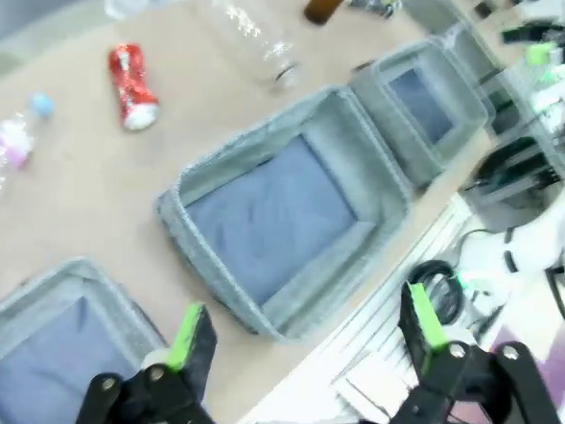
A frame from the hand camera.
Okay, the spot at (x=142, y=388) versus the spot at (x=221, y=181): which one's closer to the camera? the spot at (x=142, y=388)
The spot at (x=406, y=94): more than 300 mm from the lens or not? Write 1 for yes and 0 for no. 1
What's the distance to the spot at (x=384, y=64) from the camera position? A rough figure will do. roughly 575 mm
What's the straight distance from the spot at (x=272, y=14) over to the spot at (x=406, y=94)? A rough figure will do. roughly 310 mm
Compute the depth of the spot at (x=272, y=14) in camera coordinates. A rough figure will do. roughly 583 mm
What is the Euclidean distance between the spot at (x=247, y=216) and the spot at (x=142, y=388)? A rough figure will do. roughly 373 mm
How far is the spot at (x=247, y=216) from where the picture was taken? A rough figure will do. roughly 461 mm
what's the real distance the spot at (x=37, y=6) to the spot at (x=221, y=181)
A rough figure will do. roughly 1744 mm
